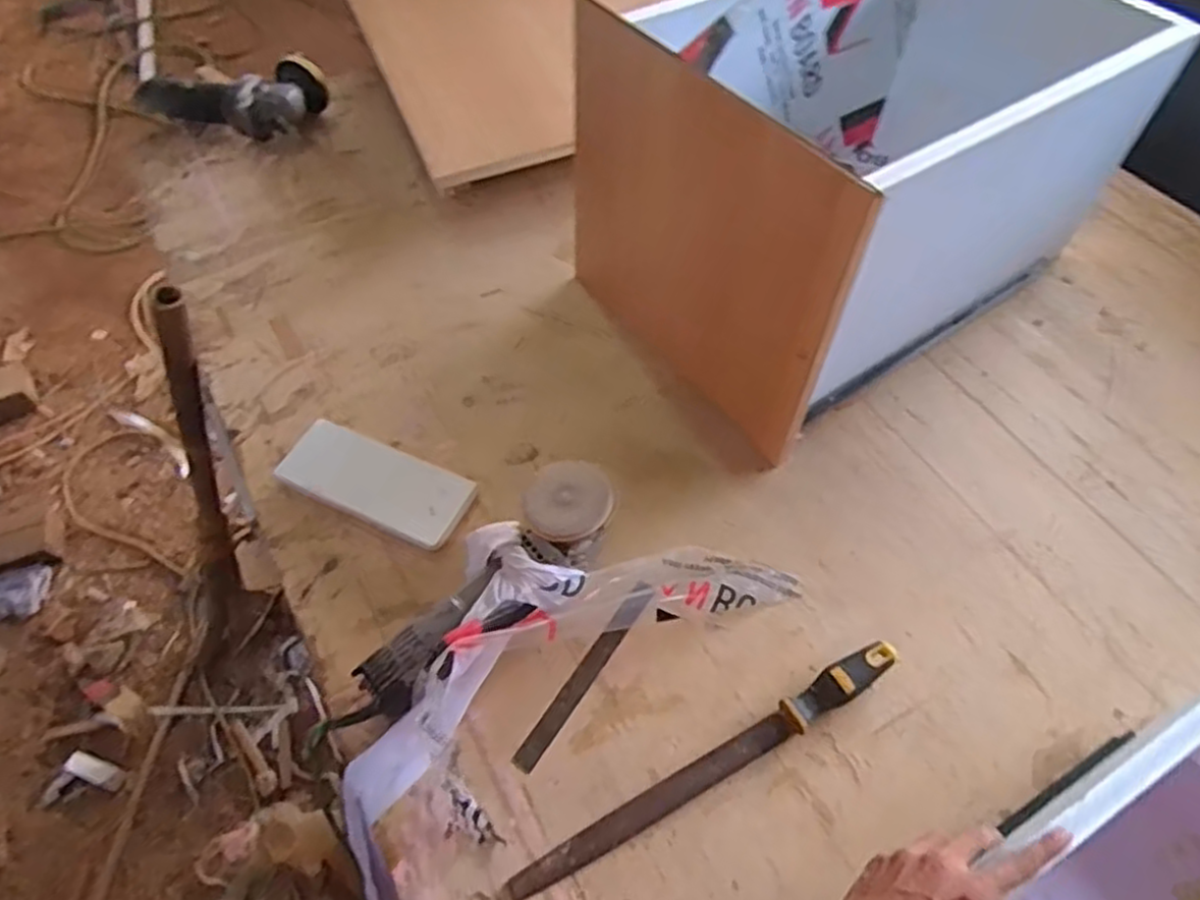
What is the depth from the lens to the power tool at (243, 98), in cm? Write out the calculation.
Opposite edges: (145, 110), (326, 80)
Actual size across the line of sight ≈ 26.4 cm
Apparent size = √((326 − 145)² + (110 − 80)²) = 183 px
Focal length ≈ 750 px
Depth = focal length × actual size ÷ apparent size = 750 × 26.4 ÷ 183 = 108.2 cm
